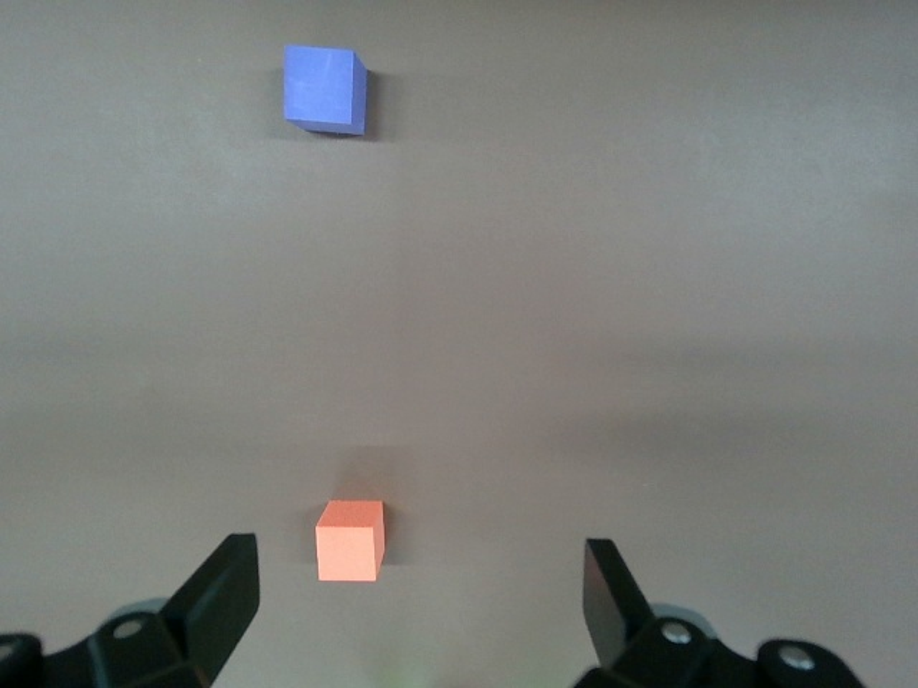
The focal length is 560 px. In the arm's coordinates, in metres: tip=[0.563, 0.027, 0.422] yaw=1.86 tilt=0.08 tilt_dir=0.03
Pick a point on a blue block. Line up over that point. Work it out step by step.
Blue block: pixel (323, 78)
Where the gripper would land: (456, 325)
Error right in the picture ≈ -0.112 m
Error up in the picture ≈ 0.227 m
Picture right, in the arm's axes = (cos(yaw), sin(yaw)) = (cos(1.86), sin(1.86)) = (-0.285, 0.958)
Picture up, in the arm's axes = (-sin(yaw), cos(yaw)) = (-0.958, -0.285)
Move = error right * picture right + error up * picture up = -0.112 * (-0.285, 0.958) + 0.227 * (-0.958, -0.285) = (-0.186, -0.172) m
Target = tip + move = (0.563, 0.027) + (-0.186, -0.172) = (0.377, -0.145) m
Length of the move = sqrt((-0.186)^2 + (-0.172)^2) = 0.253 m
Already lined up (within 0.02 m)? 0.253 >= 0.02, so no
